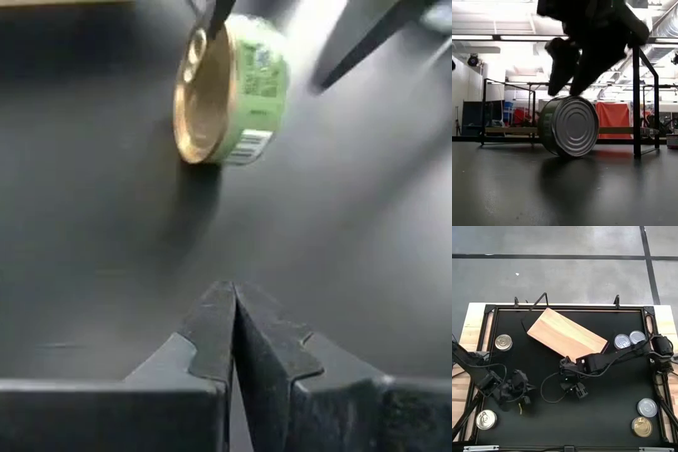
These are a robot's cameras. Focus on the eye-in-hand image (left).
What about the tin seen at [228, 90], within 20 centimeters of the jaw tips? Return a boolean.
True
